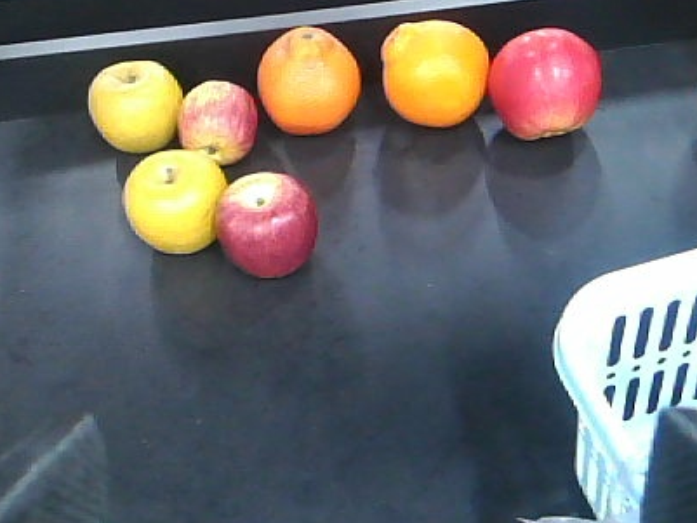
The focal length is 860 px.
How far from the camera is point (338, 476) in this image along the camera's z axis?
55.4cm

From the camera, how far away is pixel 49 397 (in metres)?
0.614

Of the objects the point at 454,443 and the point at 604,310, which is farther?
the point at 454,443

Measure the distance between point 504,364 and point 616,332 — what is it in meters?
0.111

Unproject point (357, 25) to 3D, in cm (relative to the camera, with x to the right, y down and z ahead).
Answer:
(0.8, -21.6, 78.4)

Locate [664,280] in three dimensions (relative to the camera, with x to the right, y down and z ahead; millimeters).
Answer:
(169, 10, 455)

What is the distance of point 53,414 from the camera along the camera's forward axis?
0.603 metres

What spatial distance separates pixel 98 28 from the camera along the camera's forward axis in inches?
34.53

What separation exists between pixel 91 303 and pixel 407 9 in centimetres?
37.9

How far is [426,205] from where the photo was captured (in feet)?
2.324

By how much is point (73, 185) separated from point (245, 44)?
0.199 meters

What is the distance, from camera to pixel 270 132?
0.788 meters

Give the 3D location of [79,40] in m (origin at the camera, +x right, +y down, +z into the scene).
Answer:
(-0.244, -0.200, 0.791)

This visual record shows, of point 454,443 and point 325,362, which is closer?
point 454,443

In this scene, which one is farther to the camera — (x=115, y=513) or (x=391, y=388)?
(x=391, y=388)

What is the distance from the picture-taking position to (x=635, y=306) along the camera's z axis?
1.503ft

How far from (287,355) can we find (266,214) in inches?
4.06

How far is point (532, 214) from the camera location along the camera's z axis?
2.270 ft

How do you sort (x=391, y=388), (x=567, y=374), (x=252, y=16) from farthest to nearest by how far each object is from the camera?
(x=252, y=16), (x=391, y=388), (x=567, y=374)

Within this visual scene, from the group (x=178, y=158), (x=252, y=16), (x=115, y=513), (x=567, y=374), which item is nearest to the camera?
(x=567, y=374)

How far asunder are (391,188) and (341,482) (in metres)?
0.272

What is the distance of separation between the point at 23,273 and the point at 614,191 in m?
0.481

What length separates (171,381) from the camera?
24.13 inches
